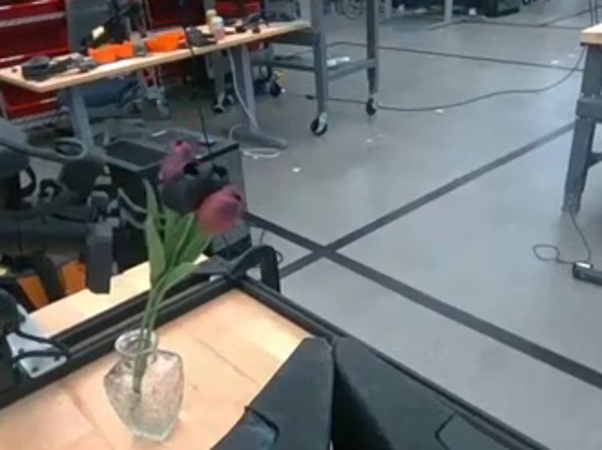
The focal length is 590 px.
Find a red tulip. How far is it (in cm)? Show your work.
Position in the image: (219, 214)
Edges: (197, 223), (241, 201)
Size in the image = sqrt((241 - 197)^2 + (223 - 201)^2) = 49 px
Physical size ≈ 4.5 cm
Depth = focal length * physical size / size in the image = 590 * 4.5 / 49 = 54.2 cm
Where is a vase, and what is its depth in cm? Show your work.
Position in the image: (146, 401)
Edges: (132, 433), (156, 337)
Size in the image = sqrt((156 - 132)^2 + (433 - 337)^2) = 99 px
Physical size ≈ 11.7 cm
Depth = focal length * physical size / size in the image = 590 * 11.7 / 99 = 69.7 cm
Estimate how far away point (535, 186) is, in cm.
311.4
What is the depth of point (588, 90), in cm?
262.6
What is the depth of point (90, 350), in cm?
81.2
